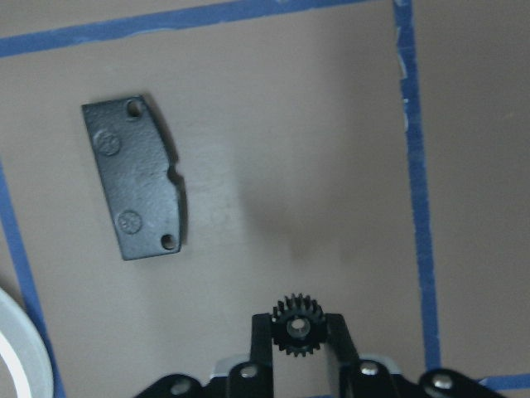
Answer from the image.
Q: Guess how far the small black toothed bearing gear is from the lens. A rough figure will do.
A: Approx. 151 mm
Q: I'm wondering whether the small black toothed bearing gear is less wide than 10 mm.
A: No
